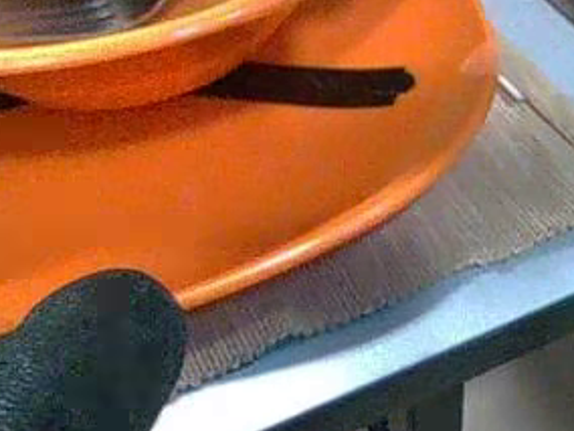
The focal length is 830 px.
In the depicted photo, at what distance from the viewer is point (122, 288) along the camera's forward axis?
3.65 inches

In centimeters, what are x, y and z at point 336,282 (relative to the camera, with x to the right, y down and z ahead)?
(1.1, 1.5, 18.4)

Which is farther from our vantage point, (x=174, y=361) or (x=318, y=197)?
(x=318, y=197)

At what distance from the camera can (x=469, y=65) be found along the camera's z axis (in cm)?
20.6

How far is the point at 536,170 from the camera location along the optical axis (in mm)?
200

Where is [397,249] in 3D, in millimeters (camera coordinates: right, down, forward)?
(26, 8, 188)

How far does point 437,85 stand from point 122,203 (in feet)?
0.27

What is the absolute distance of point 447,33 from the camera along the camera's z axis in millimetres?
216

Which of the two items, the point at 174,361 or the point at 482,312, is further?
the point at 482,312

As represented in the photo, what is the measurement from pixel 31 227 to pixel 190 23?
0.07 metres

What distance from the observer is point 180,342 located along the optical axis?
0.340 feet

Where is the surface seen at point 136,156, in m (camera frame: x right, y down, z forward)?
(-0.037, -0.014, 0.213)

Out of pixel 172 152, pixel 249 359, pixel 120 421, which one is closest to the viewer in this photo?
pixel 120 421

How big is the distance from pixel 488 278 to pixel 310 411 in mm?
50

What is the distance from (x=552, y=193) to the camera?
0.20 m

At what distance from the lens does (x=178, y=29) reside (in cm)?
15.5

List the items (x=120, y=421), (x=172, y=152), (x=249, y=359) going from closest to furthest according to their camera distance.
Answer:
(x=120, y=421), (x=249, y=359), (x=172, y=152)

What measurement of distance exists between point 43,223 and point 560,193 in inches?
4.91

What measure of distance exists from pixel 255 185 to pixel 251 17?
5.2 cm

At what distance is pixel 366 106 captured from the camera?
0.700 feet

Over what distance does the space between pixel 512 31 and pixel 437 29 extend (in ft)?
0.10

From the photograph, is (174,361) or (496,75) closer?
(174,361)

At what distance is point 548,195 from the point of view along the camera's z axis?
19.5cm
